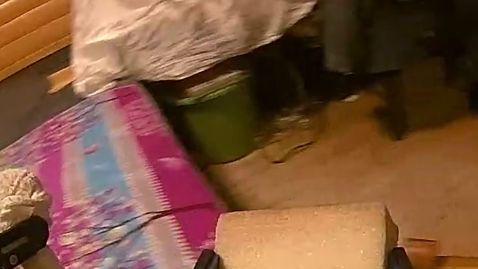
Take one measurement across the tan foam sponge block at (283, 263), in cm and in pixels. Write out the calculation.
Physical size ≈ 4.7 cm
Edges: (221, 264), (384, 262)
Size in the image = √((384 - 221)² + (264 - 262)²) = 163 px
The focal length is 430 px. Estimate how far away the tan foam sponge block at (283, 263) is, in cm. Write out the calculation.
Depth = focal length × physical size / size in the image = 430 × 4.7 / 163 = 12.4 cm
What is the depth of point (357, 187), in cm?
134.5
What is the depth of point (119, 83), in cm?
116.2
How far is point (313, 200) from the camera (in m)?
1.330
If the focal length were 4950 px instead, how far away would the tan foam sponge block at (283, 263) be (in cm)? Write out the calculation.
Depth = focal length × physical size / size in the image = 4950 × 4.7 / 163 = 142.7 cm
